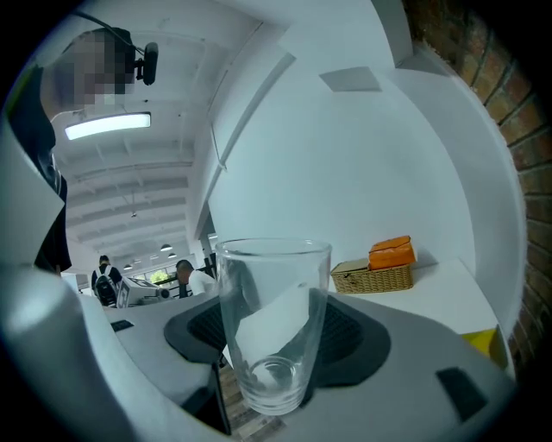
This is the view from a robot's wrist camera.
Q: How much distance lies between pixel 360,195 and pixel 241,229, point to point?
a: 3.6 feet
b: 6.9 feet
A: a
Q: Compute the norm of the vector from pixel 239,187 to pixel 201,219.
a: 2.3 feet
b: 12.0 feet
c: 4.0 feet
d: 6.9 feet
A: d
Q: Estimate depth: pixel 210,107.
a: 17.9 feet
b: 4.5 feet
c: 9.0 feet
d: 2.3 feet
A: b
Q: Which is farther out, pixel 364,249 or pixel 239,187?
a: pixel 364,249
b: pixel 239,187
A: b
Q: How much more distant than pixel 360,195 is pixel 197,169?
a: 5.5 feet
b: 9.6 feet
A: a
